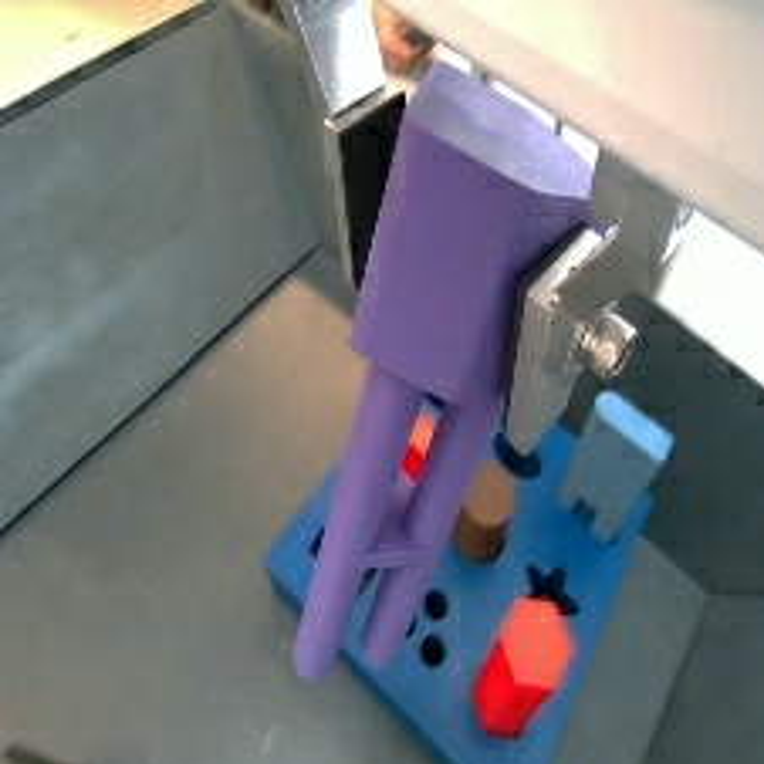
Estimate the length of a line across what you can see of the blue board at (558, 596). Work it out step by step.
Real size ≈ 23.2 cm
Edges: (416, 731), (646, 513)
Size in pixels = sqrt((646 - 416)^2 + (731 - 513)^2) = 317 px
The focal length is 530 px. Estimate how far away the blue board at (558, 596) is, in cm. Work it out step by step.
Distance from the camera = focal length * real size / size in pixels = 530 * 23.2 / 317 = 38.8 cm
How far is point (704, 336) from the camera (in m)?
0.391
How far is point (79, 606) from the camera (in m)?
0.426
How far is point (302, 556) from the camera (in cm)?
40.5
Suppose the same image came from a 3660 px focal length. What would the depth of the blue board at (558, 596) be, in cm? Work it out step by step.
Distance from the camera = focal length * real size / size in pixels = 3660 * 23.2 / 317 = 267.9 cm
